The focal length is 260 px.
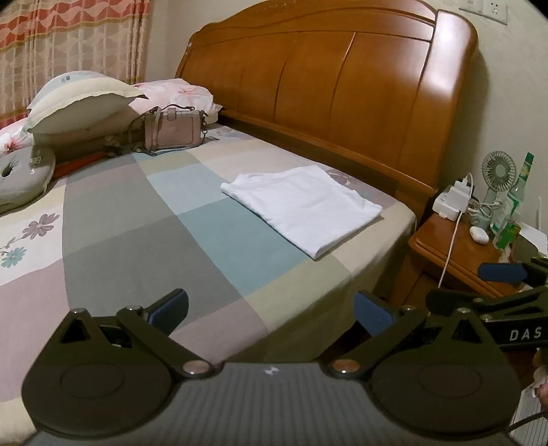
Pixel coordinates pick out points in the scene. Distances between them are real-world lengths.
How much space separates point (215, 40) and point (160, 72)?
148.6cm

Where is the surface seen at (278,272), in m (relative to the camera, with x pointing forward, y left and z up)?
(0.371, -0.008, -0.062)

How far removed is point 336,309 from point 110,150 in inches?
32.76

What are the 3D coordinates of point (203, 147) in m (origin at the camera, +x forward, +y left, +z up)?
(0.828, 0.238, 0.288)

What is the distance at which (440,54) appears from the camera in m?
0.437

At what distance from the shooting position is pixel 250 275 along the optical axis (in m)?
0.361

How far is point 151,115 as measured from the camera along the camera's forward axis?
0.740 metres

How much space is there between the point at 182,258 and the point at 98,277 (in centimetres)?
14.0

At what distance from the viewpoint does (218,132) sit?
1010 millimetres

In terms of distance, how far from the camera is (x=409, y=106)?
20.97 inches

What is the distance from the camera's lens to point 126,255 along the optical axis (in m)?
0.366

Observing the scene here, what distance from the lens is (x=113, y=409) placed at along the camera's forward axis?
0.037 m

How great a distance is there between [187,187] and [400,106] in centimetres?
58.3

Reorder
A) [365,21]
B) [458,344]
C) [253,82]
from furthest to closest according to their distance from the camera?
1. [253,82]
2. [365,21]
3. [458,344]

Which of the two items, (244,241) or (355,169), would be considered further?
(355,169)

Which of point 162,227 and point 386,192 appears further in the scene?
point 386,192

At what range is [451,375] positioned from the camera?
46 mm

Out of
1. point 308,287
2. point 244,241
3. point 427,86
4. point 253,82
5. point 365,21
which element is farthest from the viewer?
point 253,82

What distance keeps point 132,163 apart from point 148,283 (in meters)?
0.526

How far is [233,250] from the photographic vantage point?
1.323 ft

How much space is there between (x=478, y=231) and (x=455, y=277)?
0.171 metres

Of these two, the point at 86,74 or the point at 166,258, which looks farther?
the point at 86,74

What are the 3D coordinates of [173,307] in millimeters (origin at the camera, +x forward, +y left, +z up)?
(117, 50, -39)
